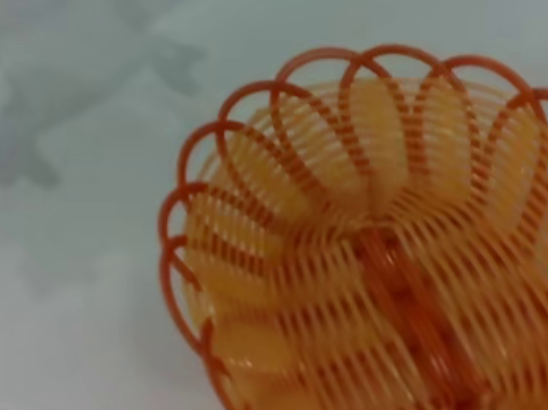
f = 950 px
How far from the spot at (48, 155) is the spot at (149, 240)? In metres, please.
about 0.081m

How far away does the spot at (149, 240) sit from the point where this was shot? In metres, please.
about 0.379m

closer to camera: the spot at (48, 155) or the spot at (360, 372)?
the spot at (360, 372)

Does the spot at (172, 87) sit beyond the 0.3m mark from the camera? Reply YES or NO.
YES

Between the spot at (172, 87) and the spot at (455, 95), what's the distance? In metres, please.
about 0.159m

